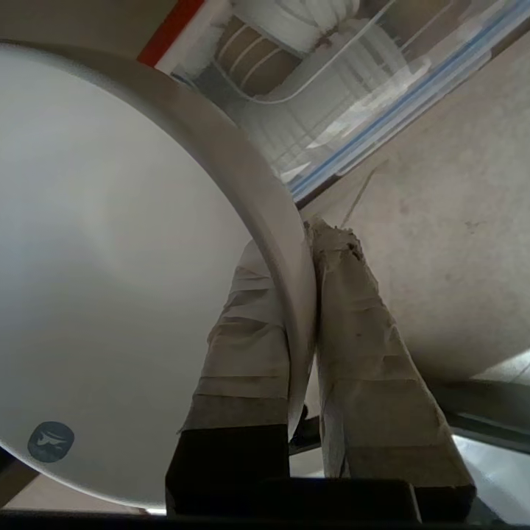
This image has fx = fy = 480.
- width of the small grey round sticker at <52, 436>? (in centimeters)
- 1.1 cm
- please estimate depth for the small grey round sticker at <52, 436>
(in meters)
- Somewhere near 0.132 m.
